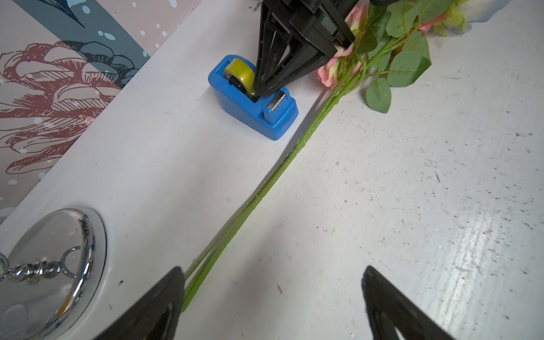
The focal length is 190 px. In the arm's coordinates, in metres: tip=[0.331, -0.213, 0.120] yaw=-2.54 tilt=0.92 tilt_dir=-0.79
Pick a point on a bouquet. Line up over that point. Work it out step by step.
Bouquet: pixel (386, 59)
Where the gripper would land: (295, 267)
Gap right in the picture ~ 0.120 m
Gap up in the picture ~ 0.201 m
Picture right, in the arm's axes = (cos(yaw), sin(yaw)) = (cos(-2.54), sin(-2.54)) = (-0.824, -0.566)
Picture up, in the arm's axes = (-sin(yaw), cos(yaw)) = (0.566, -0.824)
Move = gap right * picture right + gap up * picture up = 0.120 * (-0.824, -0.566) + 0.201 * (0.566, -0.824) = (0.015, -0.234) m
New position = tip + move = (0.331, -0.213) + (0.015, -0.234) = (0.346, -0.447) m
Distance to move = sqrt(0.015**2 + (-0.234)**2) = 0.234 m
Lined up to begin with (within 0.02 m)? 0.234 >= 0.02, so no
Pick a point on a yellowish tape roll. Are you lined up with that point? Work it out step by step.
Yellowish tape roll: pixel (237, 70)
Where the gripper would land: (295, 267)
Gap right in the picture ~ -0.050 m
Gap up in the picture ~ 0.193 m
Picture right, in the arm's axes = (cos(yaw), sin(yaw)) = (cos(-2.54), sin(-2.54)) = (-0.824, -0.566)
Picture up, in the arm's axes = (-sin(yaw), cos(yaw)) = (0.566, -0.824)
Move = gap right * picture right + gap up * picture up = -0.050 * (-0.824, -0.566) + 0.193 * (0.566, -0.824) = (0.150, -0.131) m
New position = tip + move = (0.331, -0.213) + (0.150, -0.131) = (0.481, -0.344) m
Distance to move = sqrt(0.150**2 + (-0.131)**2) = 0.199 m
Lined up (within 0.02 m)? 0.199 >= 0.02, so no
